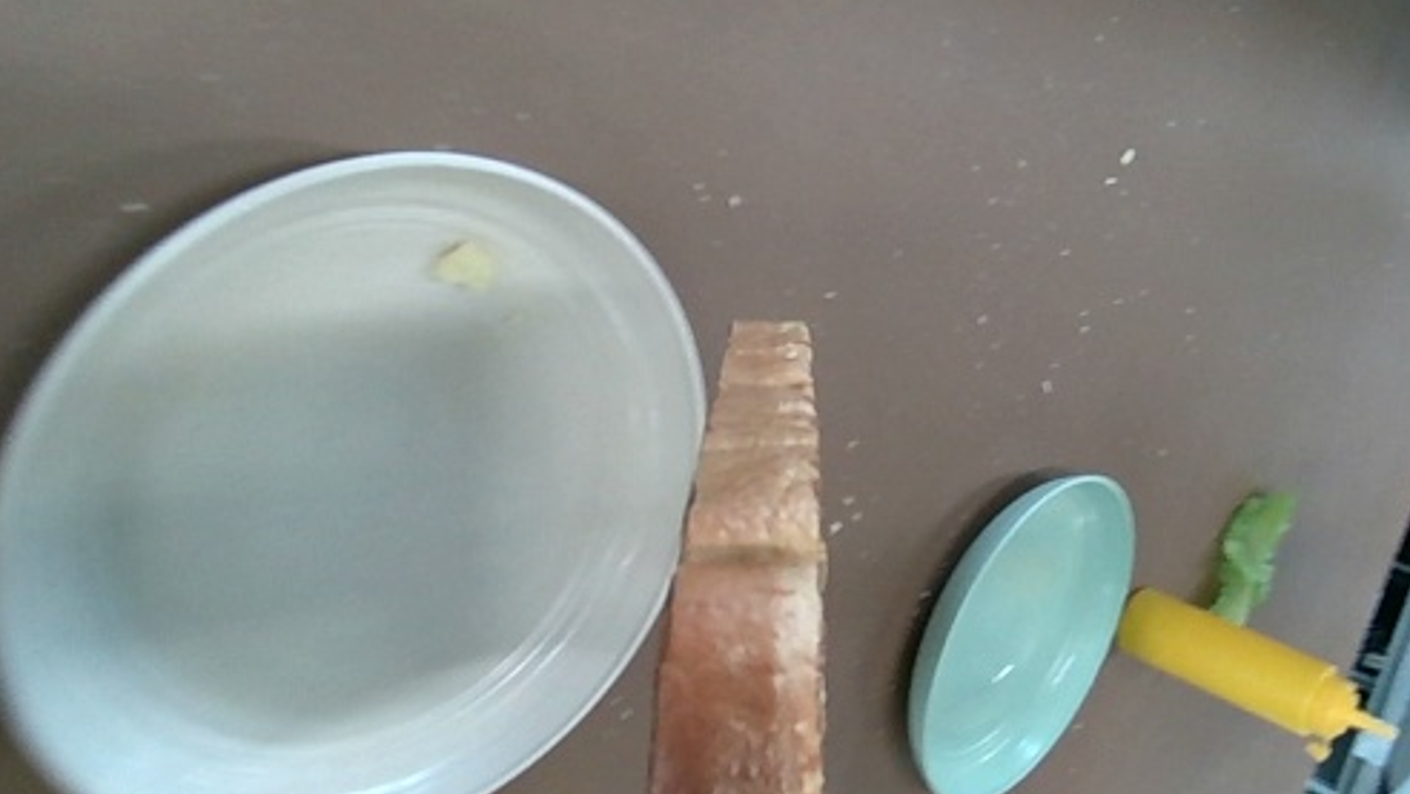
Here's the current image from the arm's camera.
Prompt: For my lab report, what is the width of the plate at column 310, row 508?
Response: 19.7 centimeters

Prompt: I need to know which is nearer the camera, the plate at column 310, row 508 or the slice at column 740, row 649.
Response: The slice

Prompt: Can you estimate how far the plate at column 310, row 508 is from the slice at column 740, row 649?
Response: 21.3 centimeters

